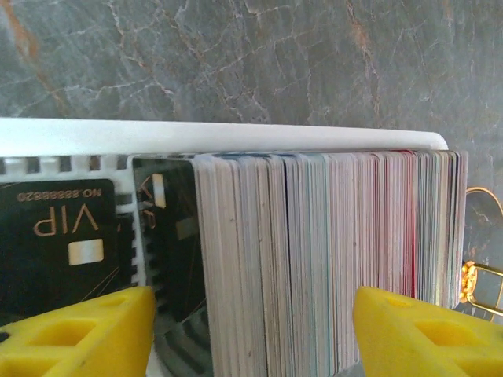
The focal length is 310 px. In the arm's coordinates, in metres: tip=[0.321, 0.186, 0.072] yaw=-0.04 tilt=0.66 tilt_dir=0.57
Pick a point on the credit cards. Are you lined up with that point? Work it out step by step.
Credit cards: at (314, 236)
Going straight down, the gripper lands at: (255, 301)
Offset right in the picture ≈ 0.021 m
Offset up in the picture ≈ 0.018 m
Picture right, in the arm's axes = (cos(yaw), sin(yaw)) = (cos(-0.04), sin(-0.04)) = (0.999, -0.040)
Picture up, in the arm's axes = (-sin(yaw), cos(yaw)) = (0.040, 0.999)
Move = offset right × picture right + offset up × picture up = 0.021 × (0.999, -0.040) + 0.018 × (0.040, 0.999) = (0.022, 0.017) m
New position = tip + move = (0.321, 0.186) + (0.022, 0.017) = (0.343, 0.203) m
Distance to move = √(0.022² + 0.017²) = 0.028 m
Lined up (within 0.02 m)? 0.028 ≥ 0.02, so no
